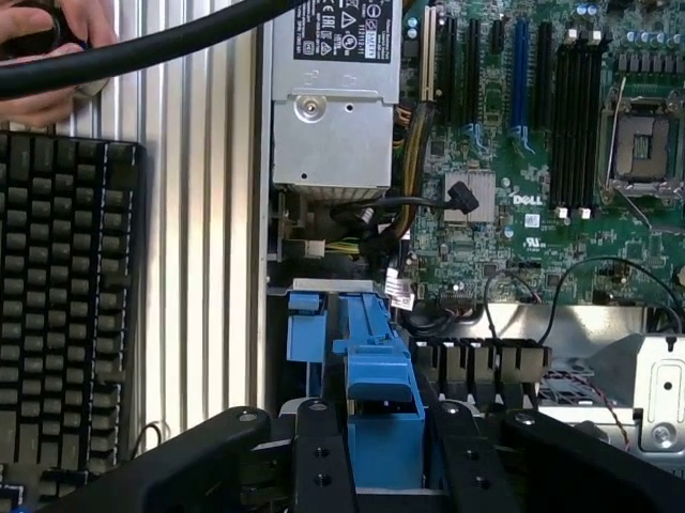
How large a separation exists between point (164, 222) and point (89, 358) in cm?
13.5

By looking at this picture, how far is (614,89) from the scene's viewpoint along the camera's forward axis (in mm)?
367

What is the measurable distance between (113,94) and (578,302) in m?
0.465

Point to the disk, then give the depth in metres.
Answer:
[377, 370], 0.119 metres

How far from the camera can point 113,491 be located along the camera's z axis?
7.4cm

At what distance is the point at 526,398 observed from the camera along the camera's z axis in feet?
1.002

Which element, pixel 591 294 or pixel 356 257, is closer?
pixel 356 257

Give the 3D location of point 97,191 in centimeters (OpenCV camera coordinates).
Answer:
(-20.7, -5.9, 35.4)

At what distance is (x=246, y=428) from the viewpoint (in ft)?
0.319

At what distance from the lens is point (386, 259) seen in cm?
32.4

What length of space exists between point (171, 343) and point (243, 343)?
0.224 feet

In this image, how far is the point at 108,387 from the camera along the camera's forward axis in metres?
0.364

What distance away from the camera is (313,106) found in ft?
0.722

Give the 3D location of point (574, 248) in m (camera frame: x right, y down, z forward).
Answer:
(0.211, -0.011, 0.380)

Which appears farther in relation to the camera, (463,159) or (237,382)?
(237,382)

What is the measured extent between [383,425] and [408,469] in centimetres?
1.4

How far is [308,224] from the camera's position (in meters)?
0.358

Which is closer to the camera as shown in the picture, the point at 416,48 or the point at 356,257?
the point at 356,257
